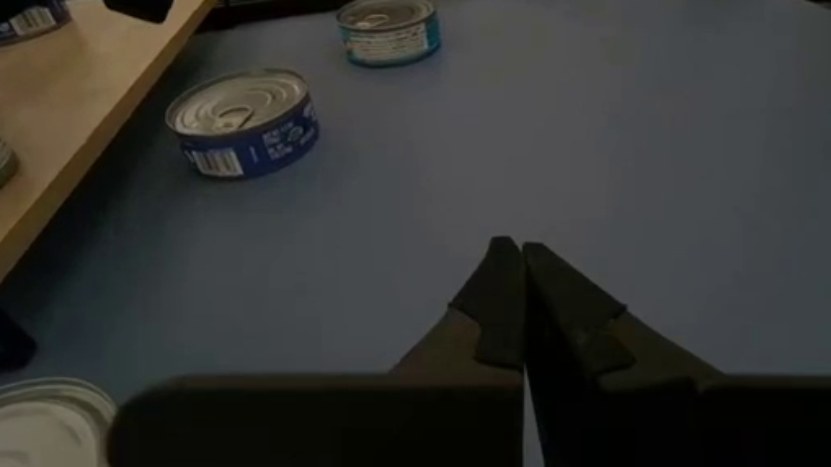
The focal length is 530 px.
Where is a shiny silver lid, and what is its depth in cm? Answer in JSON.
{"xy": [237, 102], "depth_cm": 32.8}
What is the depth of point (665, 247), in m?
0.245
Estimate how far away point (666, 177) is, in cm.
28.6
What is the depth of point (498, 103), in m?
0.365
